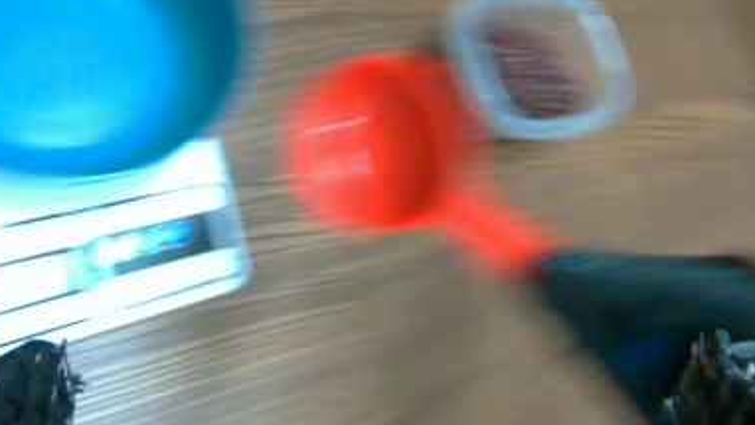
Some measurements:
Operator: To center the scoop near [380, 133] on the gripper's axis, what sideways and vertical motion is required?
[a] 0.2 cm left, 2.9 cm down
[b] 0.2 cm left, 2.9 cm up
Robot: [a]
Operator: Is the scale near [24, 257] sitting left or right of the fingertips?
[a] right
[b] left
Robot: [b]
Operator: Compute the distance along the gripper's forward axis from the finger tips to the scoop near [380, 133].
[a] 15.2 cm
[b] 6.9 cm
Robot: [a]
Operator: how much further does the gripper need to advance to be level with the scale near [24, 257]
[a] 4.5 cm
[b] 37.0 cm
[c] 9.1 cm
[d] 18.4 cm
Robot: [d]
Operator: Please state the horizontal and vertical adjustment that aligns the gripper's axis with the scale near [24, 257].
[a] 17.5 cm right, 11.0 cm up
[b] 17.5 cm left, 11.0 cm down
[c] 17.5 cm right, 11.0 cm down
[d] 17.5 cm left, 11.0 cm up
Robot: [b]
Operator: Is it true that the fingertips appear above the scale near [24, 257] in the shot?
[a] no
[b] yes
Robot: [a]
